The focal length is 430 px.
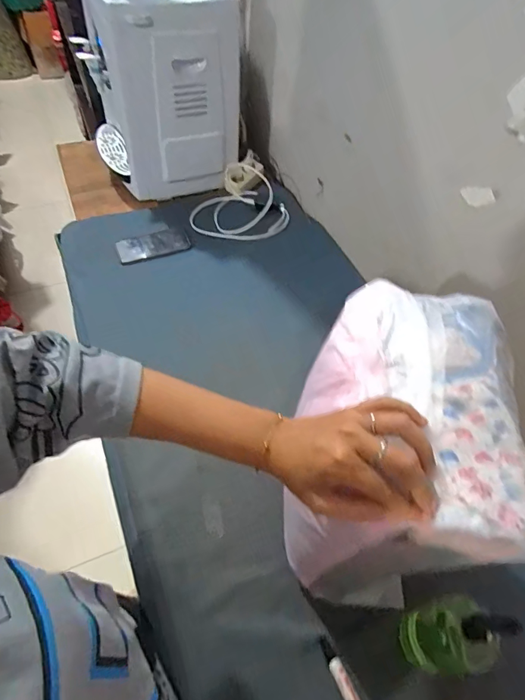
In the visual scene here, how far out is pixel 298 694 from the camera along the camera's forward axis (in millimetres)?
516

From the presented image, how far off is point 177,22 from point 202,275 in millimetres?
513

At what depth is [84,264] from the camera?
0.971m

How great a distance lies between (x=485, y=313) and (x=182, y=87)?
2.921 feet

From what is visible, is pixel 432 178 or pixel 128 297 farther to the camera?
pixel 128 297

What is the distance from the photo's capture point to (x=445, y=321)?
39.8cm

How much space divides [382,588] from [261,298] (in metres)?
0.703

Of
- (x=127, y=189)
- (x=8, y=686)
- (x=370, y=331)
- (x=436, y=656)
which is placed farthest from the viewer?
(x=127, y=189)

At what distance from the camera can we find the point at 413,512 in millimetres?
308

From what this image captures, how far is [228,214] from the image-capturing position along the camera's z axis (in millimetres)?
1092

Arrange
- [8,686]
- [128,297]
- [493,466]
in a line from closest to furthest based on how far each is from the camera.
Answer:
[8,686]
[493,466]
[128,297]

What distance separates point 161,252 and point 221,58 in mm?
439

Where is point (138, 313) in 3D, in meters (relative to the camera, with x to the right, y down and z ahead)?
(-0.298, -0.088, 1.040)

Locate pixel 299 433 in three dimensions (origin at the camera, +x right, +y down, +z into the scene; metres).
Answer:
(0.030, 0.067, 0.342)

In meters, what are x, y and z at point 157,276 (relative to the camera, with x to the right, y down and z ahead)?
(-0.248, -0.173, 1.024)

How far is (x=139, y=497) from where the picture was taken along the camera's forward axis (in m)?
0.627

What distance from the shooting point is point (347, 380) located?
0.406 m

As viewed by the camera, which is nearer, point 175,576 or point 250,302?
point 175,576

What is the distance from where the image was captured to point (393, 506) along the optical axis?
30.9cm

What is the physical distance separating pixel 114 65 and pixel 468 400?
43.49 inches

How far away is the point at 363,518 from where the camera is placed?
31.5cm

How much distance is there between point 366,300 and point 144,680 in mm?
368

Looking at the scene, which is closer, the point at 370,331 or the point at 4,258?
the point at 370,331
